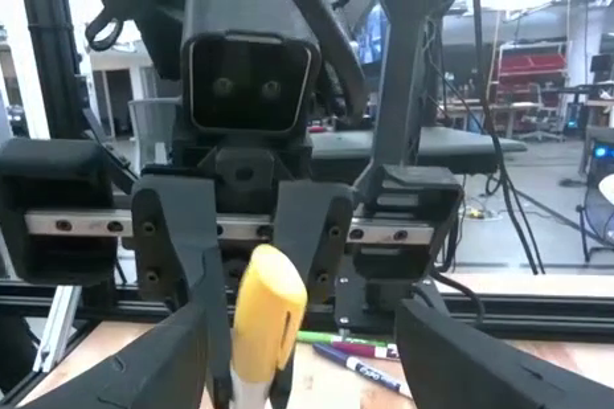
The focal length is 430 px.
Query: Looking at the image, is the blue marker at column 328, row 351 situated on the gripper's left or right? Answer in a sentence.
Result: In the photo, the blue marker at column 328, row 351 is found to the right of the gripper.
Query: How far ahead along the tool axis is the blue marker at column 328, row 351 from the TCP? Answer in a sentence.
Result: The approach-axis offset between the TCP and the blue marker at column 328, row 351 is 286 millimeters.
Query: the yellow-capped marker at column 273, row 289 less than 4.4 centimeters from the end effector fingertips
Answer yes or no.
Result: Yes.
